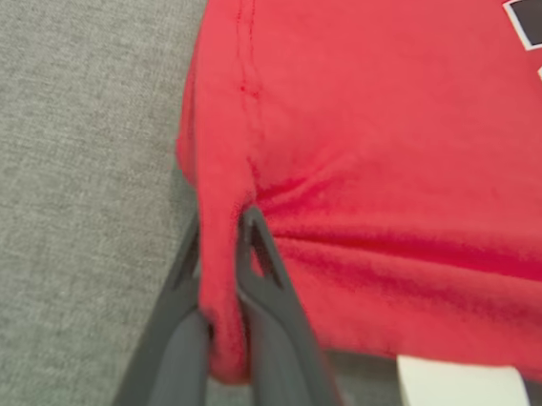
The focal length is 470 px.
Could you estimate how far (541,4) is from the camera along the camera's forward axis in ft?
0.750

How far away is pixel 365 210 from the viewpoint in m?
0.137

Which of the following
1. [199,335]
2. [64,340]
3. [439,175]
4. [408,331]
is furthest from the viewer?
[439,175]

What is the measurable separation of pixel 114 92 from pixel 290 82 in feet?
0.188

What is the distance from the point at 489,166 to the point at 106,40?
134mm

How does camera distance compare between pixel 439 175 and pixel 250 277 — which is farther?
pixel 439 175

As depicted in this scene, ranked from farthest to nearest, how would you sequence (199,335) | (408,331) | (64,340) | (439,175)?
(439,175) > (408,331) > (64,340) > (199,335)

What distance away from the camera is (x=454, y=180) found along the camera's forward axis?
0.155 metres

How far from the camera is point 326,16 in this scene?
186 millimetres

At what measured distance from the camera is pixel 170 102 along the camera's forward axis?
0.142 m

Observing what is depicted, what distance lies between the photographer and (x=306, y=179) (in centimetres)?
13.5

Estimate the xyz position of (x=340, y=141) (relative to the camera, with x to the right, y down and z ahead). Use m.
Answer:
(0.021, -0.019, 0.148)

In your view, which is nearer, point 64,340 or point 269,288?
point 269,288

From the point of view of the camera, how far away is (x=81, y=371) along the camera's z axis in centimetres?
9.9

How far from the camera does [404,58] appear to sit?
0.185 metres

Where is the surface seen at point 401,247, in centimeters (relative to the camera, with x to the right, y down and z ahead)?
(3.6, 1.2, 13.4)

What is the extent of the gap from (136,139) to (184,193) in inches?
0.88

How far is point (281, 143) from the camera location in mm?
135

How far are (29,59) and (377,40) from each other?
12.9 centimetres

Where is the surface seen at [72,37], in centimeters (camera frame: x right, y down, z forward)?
(-6.5, -5.5, 14.4)

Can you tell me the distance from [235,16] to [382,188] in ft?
0.261

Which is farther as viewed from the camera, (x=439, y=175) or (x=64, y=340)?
(x=439, y=175)

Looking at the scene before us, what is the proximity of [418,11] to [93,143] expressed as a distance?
0.501 ft
